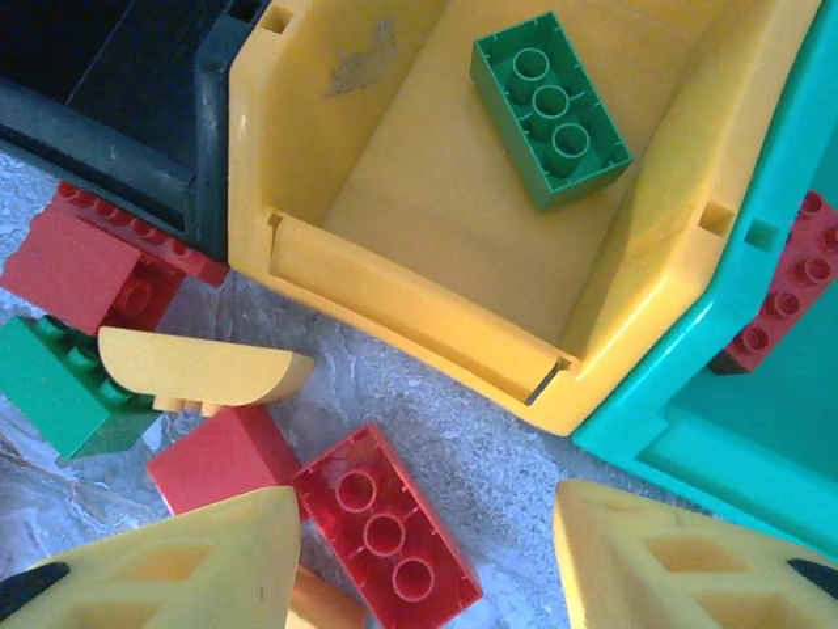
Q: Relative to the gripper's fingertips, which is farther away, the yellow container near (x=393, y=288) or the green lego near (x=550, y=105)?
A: green lego
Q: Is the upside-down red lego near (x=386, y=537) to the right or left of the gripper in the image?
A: left
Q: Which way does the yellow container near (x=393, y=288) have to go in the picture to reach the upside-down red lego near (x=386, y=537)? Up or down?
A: down
